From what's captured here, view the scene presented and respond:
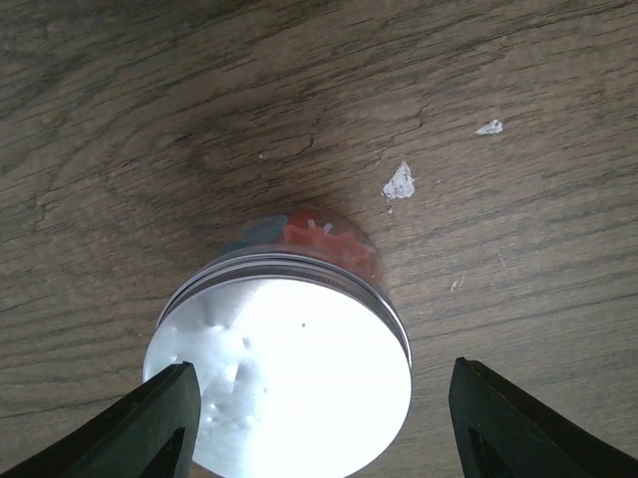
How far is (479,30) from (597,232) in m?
0.10

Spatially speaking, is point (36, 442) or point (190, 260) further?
point (36, 442)

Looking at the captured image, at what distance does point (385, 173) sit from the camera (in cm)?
16.5

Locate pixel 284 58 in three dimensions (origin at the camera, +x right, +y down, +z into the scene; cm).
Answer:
(-1.5, -7.1, 15.1)

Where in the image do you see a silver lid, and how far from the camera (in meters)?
[284, 373], 0.114 meters

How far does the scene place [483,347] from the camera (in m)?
0.19

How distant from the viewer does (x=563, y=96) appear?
0.501 feet

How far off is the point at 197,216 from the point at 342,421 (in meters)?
0.10

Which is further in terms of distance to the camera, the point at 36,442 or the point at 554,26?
the point at 36,442

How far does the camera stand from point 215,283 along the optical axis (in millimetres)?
108

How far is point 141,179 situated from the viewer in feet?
0.55

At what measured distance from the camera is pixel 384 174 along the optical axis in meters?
0.17

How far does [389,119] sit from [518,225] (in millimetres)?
75

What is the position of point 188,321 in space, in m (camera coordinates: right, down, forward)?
(-0.038, 0.022, 0.110)

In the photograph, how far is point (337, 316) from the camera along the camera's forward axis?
109 mm

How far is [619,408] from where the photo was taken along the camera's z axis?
0.673ft

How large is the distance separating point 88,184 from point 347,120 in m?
0.12

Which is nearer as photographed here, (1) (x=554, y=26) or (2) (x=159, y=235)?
(1) (x=554, y=26)
